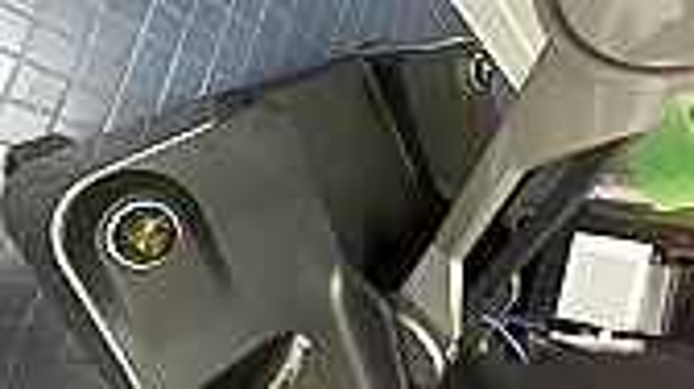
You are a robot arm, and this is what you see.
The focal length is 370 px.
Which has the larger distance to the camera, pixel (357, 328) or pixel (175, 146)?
Between pixel (357, 328) and pixel (175, 146), the greater distance from the camera belongs to pixel (357, 328).
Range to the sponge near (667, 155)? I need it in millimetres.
The camera is separated from the sponge near (667, 155) by 395 millimeters.
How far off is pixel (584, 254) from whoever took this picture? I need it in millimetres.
Pixel (584, 254) is at a depth of 1237 millimeters.
